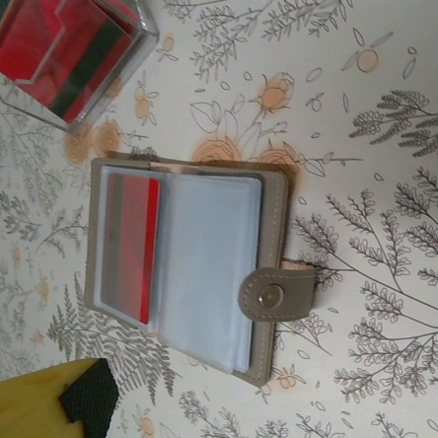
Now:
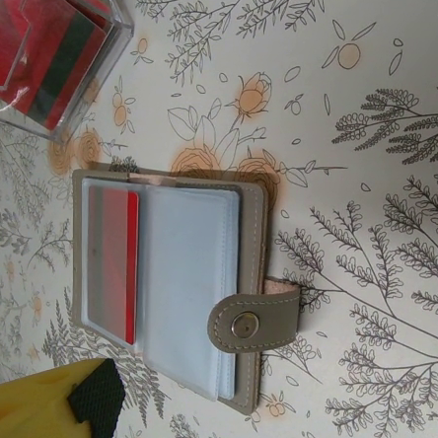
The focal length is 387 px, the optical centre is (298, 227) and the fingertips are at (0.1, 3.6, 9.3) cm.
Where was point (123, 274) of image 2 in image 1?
[140, 257]
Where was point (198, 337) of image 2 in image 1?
[216, 315]
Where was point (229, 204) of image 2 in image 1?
[252, 190]
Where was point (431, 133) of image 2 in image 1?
out of view
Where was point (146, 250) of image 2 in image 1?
[166, 233]
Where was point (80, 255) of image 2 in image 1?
[95, 240]
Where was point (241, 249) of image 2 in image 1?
[261, 231]
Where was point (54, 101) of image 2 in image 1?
[77, 95]
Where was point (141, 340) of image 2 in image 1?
[156, 320]
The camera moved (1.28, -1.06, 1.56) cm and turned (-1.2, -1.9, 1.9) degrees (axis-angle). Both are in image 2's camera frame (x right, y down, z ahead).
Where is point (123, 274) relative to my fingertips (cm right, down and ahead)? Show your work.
Same point in image 1: (140, 257)
Lens distortion: small
Without the rotation = (140, 257) rotated by (1.2, 1.9, -1.9) degrees = (156, 253)
Parallax in x = 156 - 123 = 33 px
Pixels from centre = 156 - 298 = -142 px
Depth = (focal length × move right - pixels from centre × move ahead) / parallax = (387 × 1.28 - (-142) × 1.56) / 33 = (495.36 - (-221.52)) / 33 = 716.88 / 33 = 21.7 cm
Right of the camera = (x - centre x) × depth / focal length = (123 - 298) × 21.7 / 387 = -9.8 cm
Down from the camera = (y - centre y) × depth / focal length = (274 - 227) × 21.7 / 387 = 2.6 cm
From the fingertips = (right, down, depth) - fingertips = (-9.8, 2.6, 21.7) - (0.1, 3.6, 9.3) = (-9.9, -1.0, 12.4) cm
Between the fingers? no
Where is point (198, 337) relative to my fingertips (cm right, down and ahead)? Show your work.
Same point in image 1: (216, 315)
Lens distortion: small
Without the rotation = (216, 315) rotated by (1.2, 1.9, -1.9) degrees = (232, 308)
Parallax in x = 232 - 198 = 34 px
Pixels from centre = 232 - 298 = -66 px
Depth = (focal length × move right - pixels from centre × move ahead) / parallax = (387 × 1.28 - (-66) × 1.56) / 34 = (495.36 - (-102.96)) / 34 = 598.32 / 34 = 17.6 cm
Right of the camera = (x - centre x) × depth / focal length = (198 - 298) × 17.6 / 387 = -4.5 cm
Down from the camera = (y - centre y) × depth / focal length = (337 - 227) × 17.6 / 387 = 5.0 cm
From the fingertips = (right, down, depth) - fingertips = (-4.5, 5.0, 17.6) - (0.1, 3.6, 9.3) = (-4.6, 1.4, 8.3) cm
Between the fingers? no
